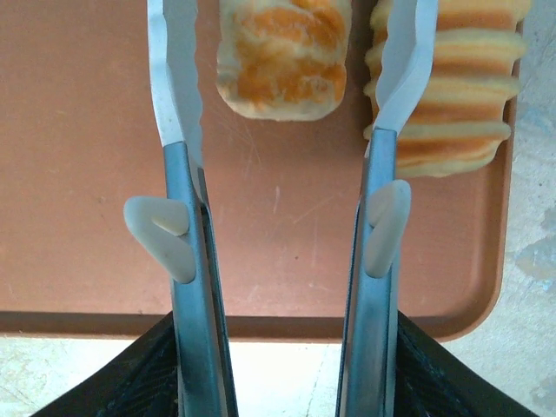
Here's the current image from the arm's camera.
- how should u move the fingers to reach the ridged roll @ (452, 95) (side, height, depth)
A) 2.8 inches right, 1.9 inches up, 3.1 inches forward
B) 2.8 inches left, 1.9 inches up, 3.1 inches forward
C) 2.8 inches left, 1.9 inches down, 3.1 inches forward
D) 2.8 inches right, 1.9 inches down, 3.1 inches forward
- A) 2.8 inches right, 1.9 inches up, 3.1 inches forward
